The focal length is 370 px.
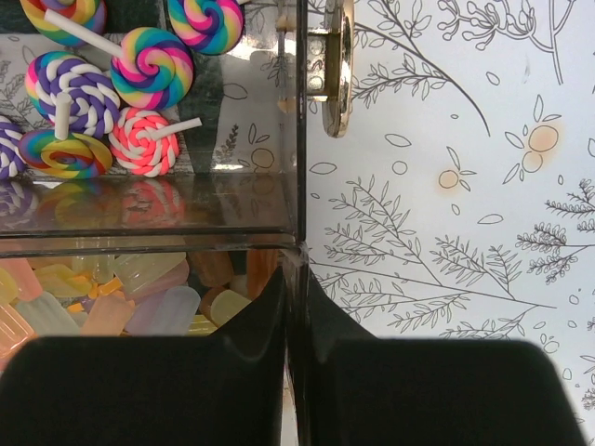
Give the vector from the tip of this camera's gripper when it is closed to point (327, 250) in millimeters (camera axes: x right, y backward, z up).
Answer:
(14, -12, 9)

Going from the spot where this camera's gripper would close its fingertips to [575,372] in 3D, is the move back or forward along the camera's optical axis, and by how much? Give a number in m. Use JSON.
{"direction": "forward", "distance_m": 0.050}

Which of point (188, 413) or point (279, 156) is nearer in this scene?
point (188, 413)

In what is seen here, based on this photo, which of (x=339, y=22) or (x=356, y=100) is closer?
(x=339, y=22)

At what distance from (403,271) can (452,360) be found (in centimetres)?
14.0

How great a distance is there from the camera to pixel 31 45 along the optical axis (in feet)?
0.41

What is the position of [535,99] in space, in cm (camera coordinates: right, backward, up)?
(9.5, -14.5, 5.1)

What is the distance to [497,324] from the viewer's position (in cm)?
18.3

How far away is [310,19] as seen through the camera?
128 mm

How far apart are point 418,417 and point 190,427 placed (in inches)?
0.75

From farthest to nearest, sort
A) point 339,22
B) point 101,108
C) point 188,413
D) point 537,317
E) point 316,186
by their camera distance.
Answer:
point 537,317, point 316,186, point 101,108, point 339,22, point 188,413

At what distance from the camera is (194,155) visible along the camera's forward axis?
142mm

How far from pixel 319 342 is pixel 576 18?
0.15m

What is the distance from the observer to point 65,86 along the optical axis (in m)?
0.12

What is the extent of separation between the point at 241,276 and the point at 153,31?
9.5 cm

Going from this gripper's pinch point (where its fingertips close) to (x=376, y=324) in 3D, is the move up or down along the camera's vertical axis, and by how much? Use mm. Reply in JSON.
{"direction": "down", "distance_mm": 28}

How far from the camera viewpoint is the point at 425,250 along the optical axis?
0.541 ft

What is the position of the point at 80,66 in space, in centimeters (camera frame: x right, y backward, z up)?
(-7.3, -12.1, 5.4)

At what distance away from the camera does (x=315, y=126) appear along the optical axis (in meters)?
0.14

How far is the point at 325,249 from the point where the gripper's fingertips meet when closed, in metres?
0.02

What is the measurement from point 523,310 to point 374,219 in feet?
0.31

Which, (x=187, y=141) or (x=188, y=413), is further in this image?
(x=187, y=141)

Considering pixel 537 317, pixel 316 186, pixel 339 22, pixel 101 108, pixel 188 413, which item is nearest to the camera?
pixel 188 413

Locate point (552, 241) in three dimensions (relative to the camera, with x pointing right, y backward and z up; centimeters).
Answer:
(11.9, -16.9, -0.7)

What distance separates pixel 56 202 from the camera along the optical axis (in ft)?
0.38

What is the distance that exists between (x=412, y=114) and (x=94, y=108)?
0.12 meters

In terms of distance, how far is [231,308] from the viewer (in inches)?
6.21
